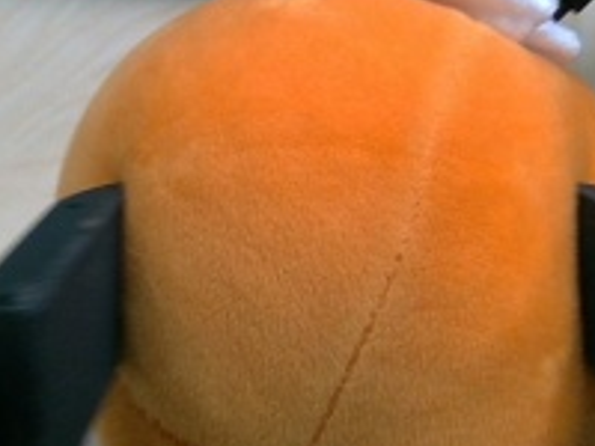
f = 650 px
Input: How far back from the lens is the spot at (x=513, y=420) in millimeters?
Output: Approximately 84 mm.
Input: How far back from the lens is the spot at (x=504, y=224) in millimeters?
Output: Approximately 85 mm.
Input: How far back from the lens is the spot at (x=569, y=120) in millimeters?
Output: Approximately 96 mm.
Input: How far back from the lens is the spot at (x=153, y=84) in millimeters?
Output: Approximately 95 mm.
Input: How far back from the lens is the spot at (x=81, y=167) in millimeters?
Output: Approximately 100 mm.
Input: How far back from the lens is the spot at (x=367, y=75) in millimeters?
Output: Approximately 88 mm.
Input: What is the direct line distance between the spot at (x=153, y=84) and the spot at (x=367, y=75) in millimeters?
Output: Somewhere around 32 mm.
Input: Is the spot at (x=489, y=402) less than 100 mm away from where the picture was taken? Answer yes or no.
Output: yes
